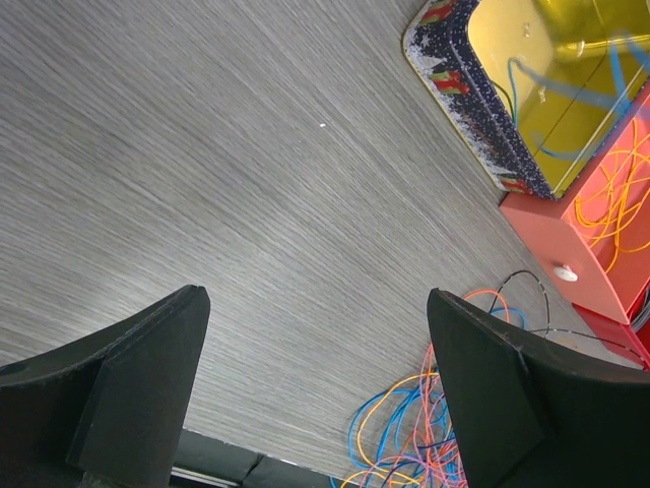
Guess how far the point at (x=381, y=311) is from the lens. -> 32.3 cm
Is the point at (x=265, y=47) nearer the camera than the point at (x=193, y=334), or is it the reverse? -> the point at (x=193, y=334)
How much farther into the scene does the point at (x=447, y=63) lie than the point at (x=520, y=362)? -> 16.6 cm
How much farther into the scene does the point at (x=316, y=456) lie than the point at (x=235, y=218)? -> 8.9 cm
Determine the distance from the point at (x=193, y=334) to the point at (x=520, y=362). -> 9.7 cm
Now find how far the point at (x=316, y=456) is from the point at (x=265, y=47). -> 31.1 cm
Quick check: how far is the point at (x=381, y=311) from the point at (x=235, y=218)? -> 14.6 cm
